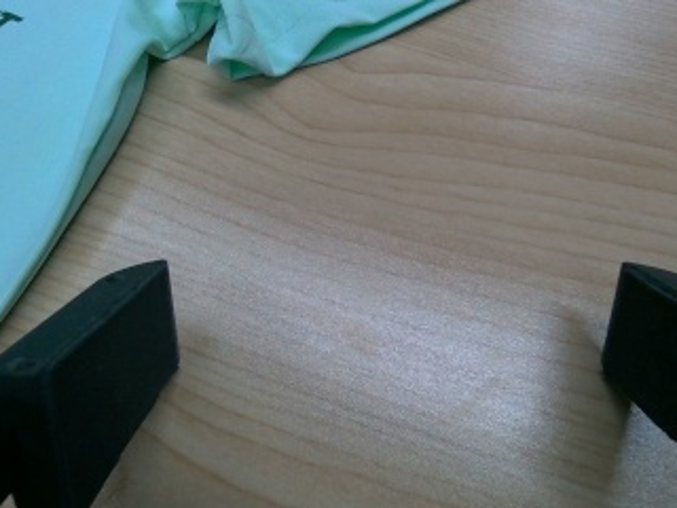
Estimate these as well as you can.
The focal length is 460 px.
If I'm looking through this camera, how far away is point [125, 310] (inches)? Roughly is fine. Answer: 3in
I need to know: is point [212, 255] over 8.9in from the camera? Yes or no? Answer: no
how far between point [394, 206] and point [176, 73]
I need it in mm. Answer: 80mm
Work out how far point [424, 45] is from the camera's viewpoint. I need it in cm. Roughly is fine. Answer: 14cm
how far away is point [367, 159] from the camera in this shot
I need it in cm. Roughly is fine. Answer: 12cm
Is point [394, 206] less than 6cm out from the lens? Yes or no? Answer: no
